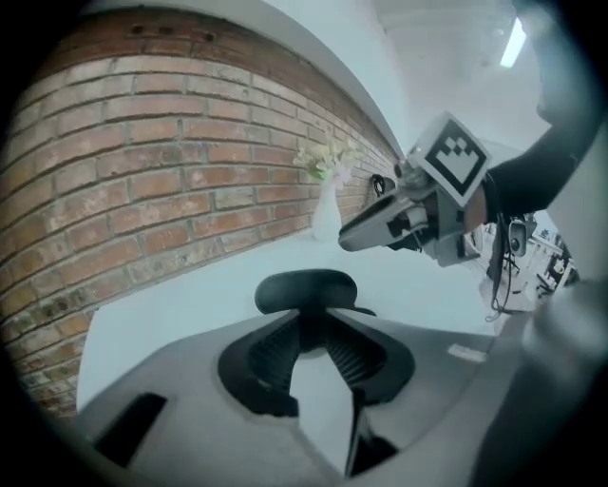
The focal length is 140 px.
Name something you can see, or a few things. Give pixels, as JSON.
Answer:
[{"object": "case", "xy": [306, 290]}]

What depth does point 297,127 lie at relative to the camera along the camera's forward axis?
1.425 feet

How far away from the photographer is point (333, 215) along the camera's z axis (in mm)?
457

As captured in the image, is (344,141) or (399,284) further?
(344,141)

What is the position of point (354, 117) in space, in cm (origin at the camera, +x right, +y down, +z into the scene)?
(28.1, -75.7, 68.7)

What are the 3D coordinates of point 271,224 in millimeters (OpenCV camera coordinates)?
(-125, -56, 468)

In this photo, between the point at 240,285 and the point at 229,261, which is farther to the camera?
the point at 229,261

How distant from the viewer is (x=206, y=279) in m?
0.28

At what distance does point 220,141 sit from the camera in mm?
278

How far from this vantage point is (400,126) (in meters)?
1.09

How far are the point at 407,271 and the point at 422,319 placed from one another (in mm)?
153

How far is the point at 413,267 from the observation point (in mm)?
337

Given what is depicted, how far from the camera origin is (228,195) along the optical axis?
33.8 cm

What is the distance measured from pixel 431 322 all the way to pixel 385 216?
0.21 meters

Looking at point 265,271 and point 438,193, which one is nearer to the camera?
point 438,193

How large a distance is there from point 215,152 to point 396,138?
58.24 inches

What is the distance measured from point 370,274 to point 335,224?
0.20 metres

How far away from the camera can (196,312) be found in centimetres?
19.8
